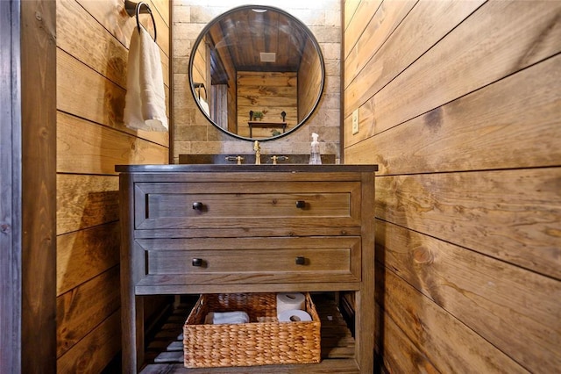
<question>I'm trying to tell which is farther from the camera, the vanity drawer seen at column 246, row 205 or the toilet paper roll seen at column 294, row 316.</question>
<answer>toilet paper roll</answer>
<question>I'm trying to tell which is farther from the camera, point column 294, row 18 or the rolled white towel seen at column 226, row 318.</question>
<answer>point column 294, row 18</answer>
<question>I'm trying to tell which is farther from the camera, point column 513, row 158 or the white towel seen at column 145, row 85.</question>
<answer>white towel seen at column 145, row 85</answer>
<question>I'm trying to tell which is farther from the camera, the wicker basket or point column 471, row 216.</question>
<answer>wicker basket</answer>
<question>Point column 226, row 55 is how far from the camera (cm)? Leave out the unit.</question>
<answer>142</answer>
